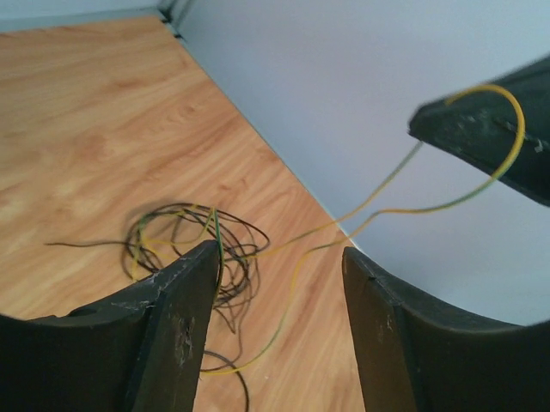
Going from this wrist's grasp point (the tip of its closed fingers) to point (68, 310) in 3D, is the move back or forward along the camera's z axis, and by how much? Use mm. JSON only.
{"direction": "forward", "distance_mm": 119}

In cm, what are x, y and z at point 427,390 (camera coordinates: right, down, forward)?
(2.9, 3.6, 6.5)

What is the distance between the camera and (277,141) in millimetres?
618

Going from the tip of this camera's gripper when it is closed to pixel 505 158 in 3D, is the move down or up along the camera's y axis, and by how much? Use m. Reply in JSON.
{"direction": "up", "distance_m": 0.043}

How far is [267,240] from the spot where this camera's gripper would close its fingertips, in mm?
302

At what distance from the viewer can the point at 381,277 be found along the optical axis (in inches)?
4.07

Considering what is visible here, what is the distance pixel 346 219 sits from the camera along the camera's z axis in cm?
64.1

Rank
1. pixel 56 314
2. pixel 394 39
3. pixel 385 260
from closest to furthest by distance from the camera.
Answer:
1. pixel 56 314
2. pixel 394 39
3. pixel 385 260

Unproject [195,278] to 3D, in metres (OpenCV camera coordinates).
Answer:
(-0.029, 0.024, 0.114)

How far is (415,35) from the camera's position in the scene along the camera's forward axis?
0.451 metres

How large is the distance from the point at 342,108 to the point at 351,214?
0.197 meters

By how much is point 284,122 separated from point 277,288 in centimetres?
30.7

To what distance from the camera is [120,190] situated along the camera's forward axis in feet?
1.126

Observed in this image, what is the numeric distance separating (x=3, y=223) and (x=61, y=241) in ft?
0.138

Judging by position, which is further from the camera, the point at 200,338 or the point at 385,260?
the point at 385,260

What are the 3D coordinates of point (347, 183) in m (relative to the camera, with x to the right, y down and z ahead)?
(0.122, -0.047, 0.608)

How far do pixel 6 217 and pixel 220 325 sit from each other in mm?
213

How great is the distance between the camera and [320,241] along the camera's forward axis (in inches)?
20.62

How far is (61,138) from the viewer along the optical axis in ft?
1.071

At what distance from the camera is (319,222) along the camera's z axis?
0.545 meters

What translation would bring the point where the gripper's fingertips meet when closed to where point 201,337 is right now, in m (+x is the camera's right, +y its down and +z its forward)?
(-0.028, 0.029, -0.027)

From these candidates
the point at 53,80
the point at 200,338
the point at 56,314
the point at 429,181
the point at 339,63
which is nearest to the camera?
the point at 200,338

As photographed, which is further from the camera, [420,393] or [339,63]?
[339,63]

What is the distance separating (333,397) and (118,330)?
41.1cm

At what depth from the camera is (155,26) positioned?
0.494m

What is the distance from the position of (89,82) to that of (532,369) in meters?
0.447

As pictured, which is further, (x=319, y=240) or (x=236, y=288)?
(x=319, y=240)
